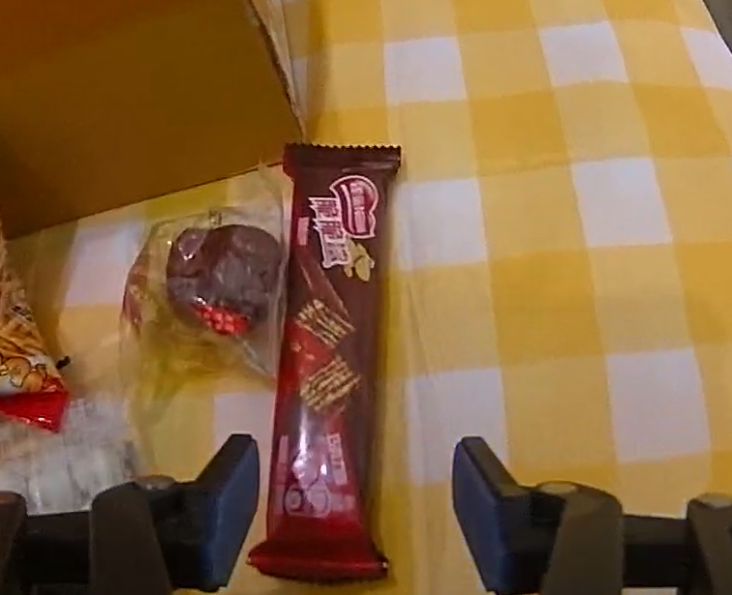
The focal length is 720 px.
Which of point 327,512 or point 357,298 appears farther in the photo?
point 357,298

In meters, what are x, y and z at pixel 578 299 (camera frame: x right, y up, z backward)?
(0.060, -0.001, -0.202)

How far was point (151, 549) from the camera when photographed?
78 millimetres

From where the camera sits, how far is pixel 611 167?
21.7 centimetres

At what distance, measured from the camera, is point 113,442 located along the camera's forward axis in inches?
7.76

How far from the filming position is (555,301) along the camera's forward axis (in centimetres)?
20.2

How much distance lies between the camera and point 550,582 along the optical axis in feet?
0.238

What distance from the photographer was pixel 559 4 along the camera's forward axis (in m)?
0.249

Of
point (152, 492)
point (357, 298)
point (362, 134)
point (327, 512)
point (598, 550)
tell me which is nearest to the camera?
point (598, 550)

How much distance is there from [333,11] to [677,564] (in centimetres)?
23.4

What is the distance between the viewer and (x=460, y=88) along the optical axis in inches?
9.37

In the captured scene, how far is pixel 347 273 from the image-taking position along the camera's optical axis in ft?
0.656

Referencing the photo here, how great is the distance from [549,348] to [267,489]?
0.085 meters

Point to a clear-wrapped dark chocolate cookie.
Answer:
(215, 279)

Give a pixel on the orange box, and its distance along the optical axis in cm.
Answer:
(31,56), 17.1 cm

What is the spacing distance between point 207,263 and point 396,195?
6.7 cm

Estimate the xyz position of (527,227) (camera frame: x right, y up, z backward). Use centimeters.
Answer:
(4.8, 2.1, -21.3)

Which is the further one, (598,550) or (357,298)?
(357,298)

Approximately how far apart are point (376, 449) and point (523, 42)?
150 mm
